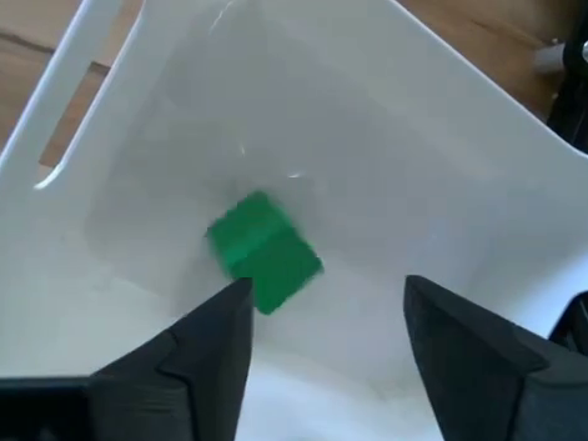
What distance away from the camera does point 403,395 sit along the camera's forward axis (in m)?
0.218

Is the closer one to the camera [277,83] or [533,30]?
[277,83]

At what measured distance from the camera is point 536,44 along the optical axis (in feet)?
0.667

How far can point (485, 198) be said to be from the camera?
0.208 metres

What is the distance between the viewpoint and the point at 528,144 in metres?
0.163

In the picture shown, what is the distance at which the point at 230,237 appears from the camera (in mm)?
165

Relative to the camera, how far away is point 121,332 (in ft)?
0.572

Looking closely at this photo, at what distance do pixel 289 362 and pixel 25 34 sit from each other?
0.177 meters

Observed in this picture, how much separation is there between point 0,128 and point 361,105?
14.7 centimetres

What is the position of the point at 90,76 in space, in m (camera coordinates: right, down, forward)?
(-0.080, -0.056, 0.158)

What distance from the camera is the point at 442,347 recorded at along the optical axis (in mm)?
84

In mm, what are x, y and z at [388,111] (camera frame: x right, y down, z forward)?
(44, -50, 187)

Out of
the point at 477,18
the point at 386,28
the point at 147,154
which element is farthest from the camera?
the point at 477,18

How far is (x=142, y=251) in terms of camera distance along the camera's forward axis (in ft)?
0.564

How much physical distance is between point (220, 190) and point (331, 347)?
0.095 m

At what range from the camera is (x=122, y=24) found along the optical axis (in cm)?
15.8

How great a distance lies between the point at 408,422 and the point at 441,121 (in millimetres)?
160

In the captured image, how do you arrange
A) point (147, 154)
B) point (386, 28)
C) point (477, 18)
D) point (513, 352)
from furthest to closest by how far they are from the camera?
point (477, 18) → point (147, 154) → point (386, 28) → point (513, 352)

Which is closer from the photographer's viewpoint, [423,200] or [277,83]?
[277,83]

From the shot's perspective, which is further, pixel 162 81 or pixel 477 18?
pixel 477 18

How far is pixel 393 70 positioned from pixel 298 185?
0.210 ft

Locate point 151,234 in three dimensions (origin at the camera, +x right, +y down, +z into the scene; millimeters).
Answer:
(-60, 6, 171)

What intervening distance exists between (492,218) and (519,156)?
4.2 centimetres
